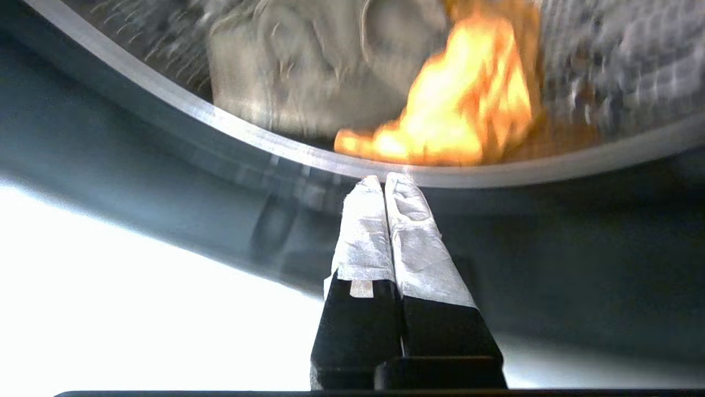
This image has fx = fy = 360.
Measured from the camera, point (286, 107) is 0.269 m away.
From where the picture was taken, point (343, 155) is about 0.266 m away.
Point (200, 120) appears at a camera distance of 0.254 m.
Point (286, 107) and point (309, 24) are 0.067 m apart.
From where the picture was taken, point (98, 52) is about 0.226 m away.
The estimated depth of point (126, 23) from the camera is 0.236 m.
From where the picture was taken, point (227, 122) is about 0.260 m away.
